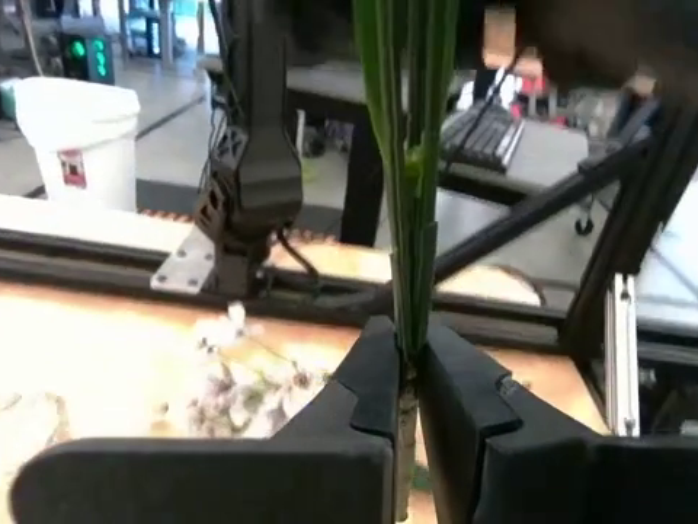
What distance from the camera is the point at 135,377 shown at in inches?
15.44

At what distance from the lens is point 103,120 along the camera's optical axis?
1.954 m

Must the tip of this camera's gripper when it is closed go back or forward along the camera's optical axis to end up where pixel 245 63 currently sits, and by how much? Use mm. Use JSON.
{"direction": "forward", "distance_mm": 257}

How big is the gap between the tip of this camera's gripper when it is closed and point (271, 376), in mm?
206

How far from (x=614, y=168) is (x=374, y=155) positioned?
525 mm

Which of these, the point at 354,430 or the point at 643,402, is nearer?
the point at 354,430

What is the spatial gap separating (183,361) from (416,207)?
378 millimetres

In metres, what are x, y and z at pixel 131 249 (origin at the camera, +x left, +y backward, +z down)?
(0.238, -0.522, -0.014)

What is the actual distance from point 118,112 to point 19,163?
1202mm

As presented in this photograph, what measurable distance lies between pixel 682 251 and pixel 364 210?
2979mm

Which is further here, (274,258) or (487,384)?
(274,258)

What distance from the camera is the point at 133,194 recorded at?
229.9 centimetres

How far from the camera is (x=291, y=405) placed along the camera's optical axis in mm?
288

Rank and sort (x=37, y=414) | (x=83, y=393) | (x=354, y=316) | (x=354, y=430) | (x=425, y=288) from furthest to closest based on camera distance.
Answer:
(x=354, y=316)
(x=83, y=393)
(x=37, y=414)
(x=425, y=288)
(x=354, y=430)

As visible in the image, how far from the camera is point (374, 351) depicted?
0.284 ft

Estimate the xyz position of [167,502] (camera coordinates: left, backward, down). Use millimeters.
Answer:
(14, -35, 18)

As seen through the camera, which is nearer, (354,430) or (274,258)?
(354,430)

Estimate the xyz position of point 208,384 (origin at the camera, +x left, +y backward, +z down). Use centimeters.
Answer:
(8.9, -30.0, 7.8)

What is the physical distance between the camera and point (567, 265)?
2.583m

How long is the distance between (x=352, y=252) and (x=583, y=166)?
0.298 meters

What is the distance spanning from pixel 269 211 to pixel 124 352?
6.94 inches

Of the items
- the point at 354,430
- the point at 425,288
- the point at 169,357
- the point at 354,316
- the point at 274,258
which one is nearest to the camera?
the point at 354,430

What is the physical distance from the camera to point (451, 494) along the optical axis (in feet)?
0.248

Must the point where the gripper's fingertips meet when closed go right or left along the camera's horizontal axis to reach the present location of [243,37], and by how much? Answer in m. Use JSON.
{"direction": "left", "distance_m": 0.093}

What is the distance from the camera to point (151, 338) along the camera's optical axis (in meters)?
0.435

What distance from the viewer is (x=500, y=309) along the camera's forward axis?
518 mm

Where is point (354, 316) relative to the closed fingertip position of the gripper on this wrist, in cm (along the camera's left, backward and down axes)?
(0.8, -37.1, 3.5)
